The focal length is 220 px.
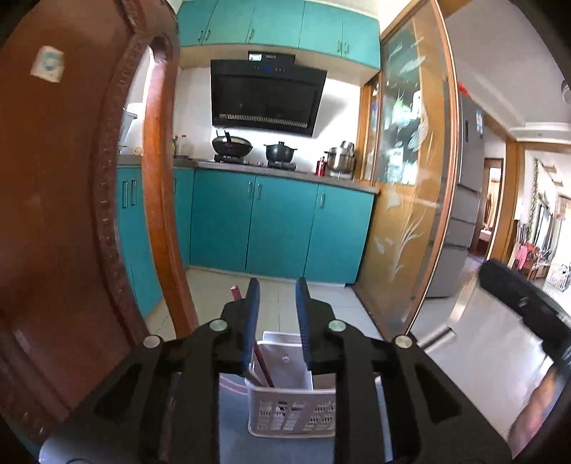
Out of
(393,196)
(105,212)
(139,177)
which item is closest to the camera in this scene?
(105,212)

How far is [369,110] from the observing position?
161.6cm

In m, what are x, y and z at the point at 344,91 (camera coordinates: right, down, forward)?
(0.627, -1.276, 1.671)

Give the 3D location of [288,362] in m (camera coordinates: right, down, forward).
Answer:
(0.014, 0.165, 0.234)

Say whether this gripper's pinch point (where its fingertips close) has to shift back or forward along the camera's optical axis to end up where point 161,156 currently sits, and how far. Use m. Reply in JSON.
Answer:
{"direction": "forward", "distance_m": 0.075}

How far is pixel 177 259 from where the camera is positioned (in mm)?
237

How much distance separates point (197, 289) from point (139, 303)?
19.73 inches

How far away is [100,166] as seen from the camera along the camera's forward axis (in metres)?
0.10

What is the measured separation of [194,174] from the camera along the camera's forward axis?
1347 millimetres

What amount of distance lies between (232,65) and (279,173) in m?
0.94

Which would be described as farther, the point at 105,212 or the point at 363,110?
the point at 363,110

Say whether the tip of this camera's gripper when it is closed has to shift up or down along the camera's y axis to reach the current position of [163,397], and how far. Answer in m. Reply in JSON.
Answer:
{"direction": "down", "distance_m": 0.019}

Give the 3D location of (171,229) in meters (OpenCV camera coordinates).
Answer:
(-0.118, 0.000, 0.226)

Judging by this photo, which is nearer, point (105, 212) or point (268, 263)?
point (105, 212)

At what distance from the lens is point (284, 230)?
1452 mm

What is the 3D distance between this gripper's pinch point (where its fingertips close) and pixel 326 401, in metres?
0.17

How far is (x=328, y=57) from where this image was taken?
1.27 metres

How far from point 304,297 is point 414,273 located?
1.06 metres

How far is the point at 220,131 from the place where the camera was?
1.71 metres

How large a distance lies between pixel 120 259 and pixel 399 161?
1412 mm

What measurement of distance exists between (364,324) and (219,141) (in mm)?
1543

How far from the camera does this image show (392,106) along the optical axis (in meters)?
1.22

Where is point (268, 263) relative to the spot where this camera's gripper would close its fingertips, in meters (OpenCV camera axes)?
(-0.060, 0.207, 1.381)

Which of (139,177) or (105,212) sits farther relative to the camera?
(139,177)

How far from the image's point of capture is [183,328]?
25.9 centimetres

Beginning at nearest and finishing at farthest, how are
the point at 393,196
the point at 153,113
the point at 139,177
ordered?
the point at 153,113 < the point at 139,177 < the point at 393,196

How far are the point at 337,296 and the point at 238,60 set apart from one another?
1871mm
